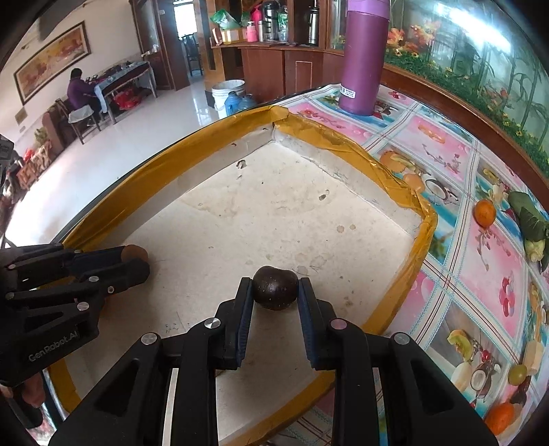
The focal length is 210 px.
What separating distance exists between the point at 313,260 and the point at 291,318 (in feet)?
0.142

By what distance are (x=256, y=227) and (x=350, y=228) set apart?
73mm

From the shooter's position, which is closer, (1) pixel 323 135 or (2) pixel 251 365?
(2) pixel 251 365

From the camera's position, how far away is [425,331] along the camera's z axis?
10.8cm

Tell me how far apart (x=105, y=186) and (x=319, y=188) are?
1964 millimetres

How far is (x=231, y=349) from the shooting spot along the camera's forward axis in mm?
65

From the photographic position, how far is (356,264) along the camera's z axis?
0.140m

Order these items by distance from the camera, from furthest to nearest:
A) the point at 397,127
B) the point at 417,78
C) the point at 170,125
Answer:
the point at 170,125 → the point at 417,78 → the point at 397,127

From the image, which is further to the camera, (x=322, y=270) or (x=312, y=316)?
(x=322, y=270)

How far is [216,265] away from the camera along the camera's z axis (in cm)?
14.6

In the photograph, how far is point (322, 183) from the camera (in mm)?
181

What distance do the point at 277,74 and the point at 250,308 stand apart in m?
1.412

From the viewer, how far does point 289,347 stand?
0.369 feet

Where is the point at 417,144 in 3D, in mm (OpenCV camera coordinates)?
(208, -121, 234)

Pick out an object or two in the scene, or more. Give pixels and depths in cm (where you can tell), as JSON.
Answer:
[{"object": "dark purple round fruit", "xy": [275, 287], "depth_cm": 11.1}, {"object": "purple bottle", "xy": [363, 58], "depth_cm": 20.4}, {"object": "brown fruit", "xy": [136, 253], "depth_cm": 13.3}, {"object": "green grape", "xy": [517, 374]}]

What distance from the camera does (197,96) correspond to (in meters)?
2.319

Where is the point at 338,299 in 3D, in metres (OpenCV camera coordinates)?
(0.042, 0.046, 0.127)

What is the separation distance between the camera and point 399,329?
0.113 meters
